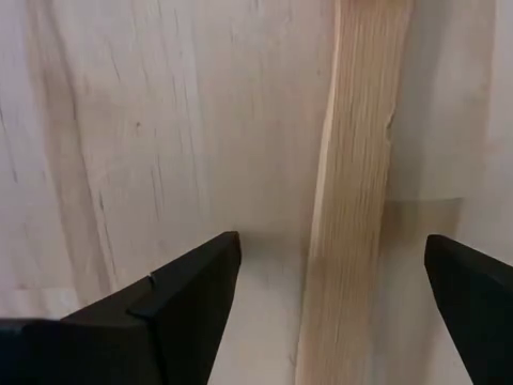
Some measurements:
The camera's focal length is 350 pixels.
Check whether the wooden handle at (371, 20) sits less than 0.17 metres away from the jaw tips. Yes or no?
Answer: Yes
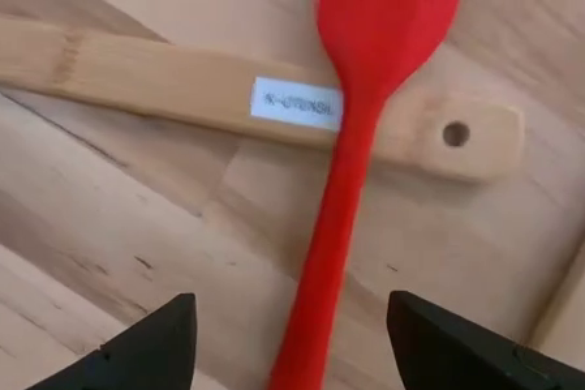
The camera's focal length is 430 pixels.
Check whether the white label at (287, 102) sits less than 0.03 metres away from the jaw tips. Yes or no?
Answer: No
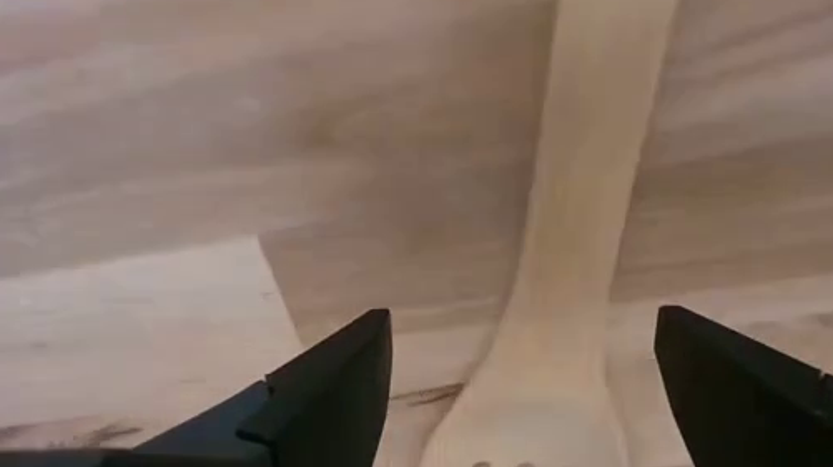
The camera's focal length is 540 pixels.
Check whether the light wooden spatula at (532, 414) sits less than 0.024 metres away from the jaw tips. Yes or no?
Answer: No
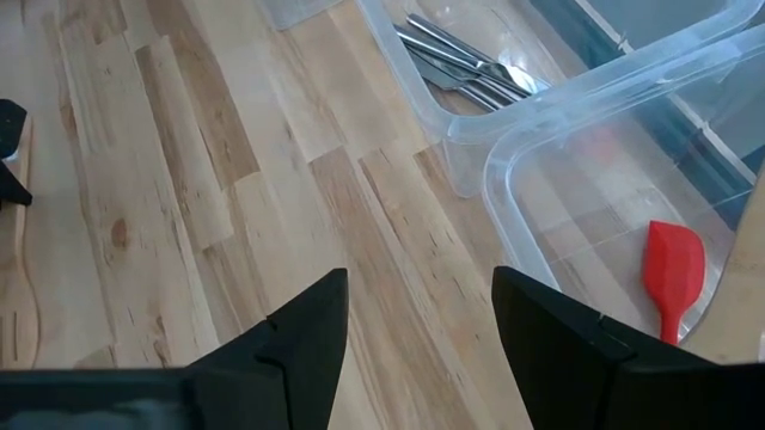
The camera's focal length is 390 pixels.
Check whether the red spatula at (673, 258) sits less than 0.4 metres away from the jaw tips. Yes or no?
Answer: Yes
